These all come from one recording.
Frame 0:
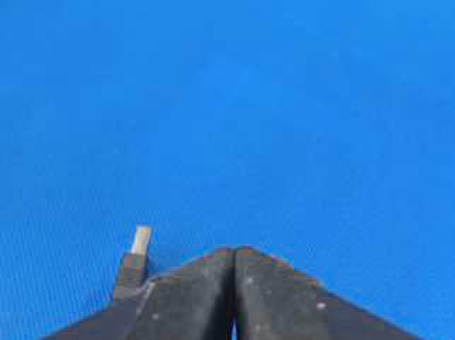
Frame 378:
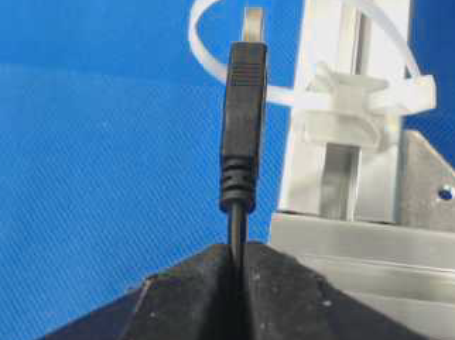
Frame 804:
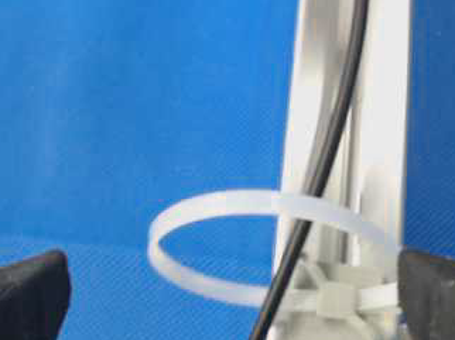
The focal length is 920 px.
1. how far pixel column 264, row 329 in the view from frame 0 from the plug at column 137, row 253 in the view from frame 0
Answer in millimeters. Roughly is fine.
175
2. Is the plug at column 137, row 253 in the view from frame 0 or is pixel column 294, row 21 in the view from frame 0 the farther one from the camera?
pixel column 294, row 21 in the view from frame 0
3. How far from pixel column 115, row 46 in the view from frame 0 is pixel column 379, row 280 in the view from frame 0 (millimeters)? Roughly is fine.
131
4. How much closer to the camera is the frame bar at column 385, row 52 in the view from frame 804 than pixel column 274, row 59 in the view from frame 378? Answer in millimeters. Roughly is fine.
49
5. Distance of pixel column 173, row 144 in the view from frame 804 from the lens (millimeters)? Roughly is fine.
259
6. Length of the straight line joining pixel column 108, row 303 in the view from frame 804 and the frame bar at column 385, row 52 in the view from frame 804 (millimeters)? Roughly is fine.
95
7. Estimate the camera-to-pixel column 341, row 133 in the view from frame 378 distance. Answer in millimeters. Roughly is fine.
233
